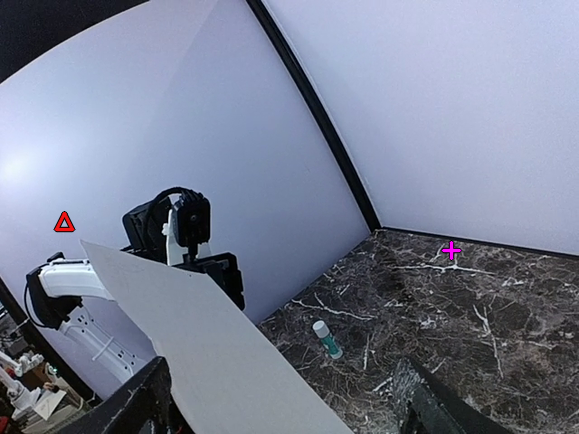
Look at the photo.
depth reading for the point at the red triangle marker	62.9 cm
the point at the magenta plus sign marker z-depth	64.5 cm
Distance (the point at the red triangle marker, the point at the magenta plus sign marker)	92.6 cm
